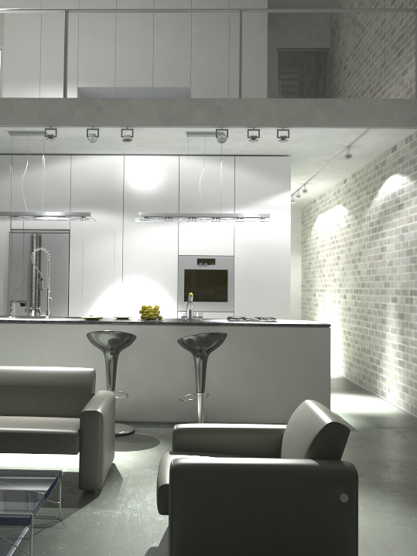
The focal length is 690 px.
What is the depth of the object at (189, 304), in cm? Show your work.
Edges: (190, 292), (190, 320)
True size ~ 29.8 cm
Size in the image = 320 - 292 = 28 px
Distance = focal length * true size / size in the image = 690 * 29.8 / 28 = 734.4 cm
